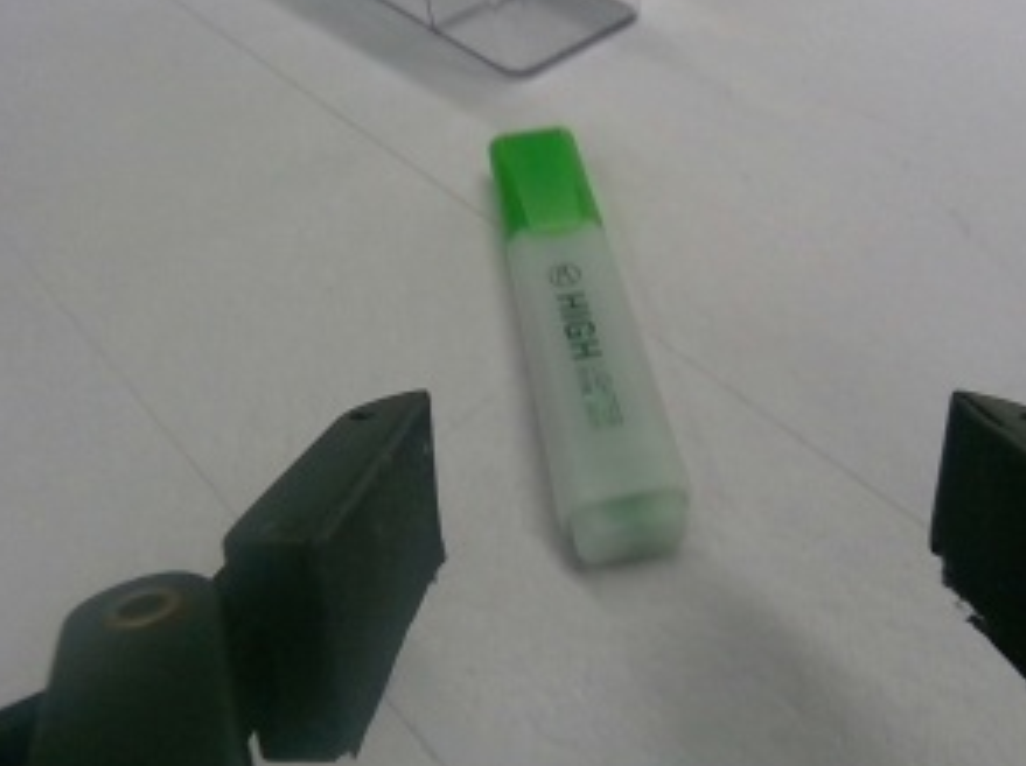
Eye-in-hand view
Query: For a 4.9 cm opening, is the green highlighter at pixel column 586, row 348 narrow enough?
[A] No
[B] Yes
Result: B
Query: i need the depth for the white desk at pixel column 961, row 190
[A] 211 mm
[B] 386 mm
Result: A
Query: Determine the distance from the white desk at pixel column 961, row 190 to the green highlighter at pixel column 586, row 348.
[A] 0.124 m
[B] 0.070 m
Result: A
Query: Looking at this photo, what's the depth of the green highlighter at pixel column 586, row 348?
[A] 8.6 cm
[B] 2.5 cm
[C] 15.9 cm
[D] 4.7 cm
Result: C
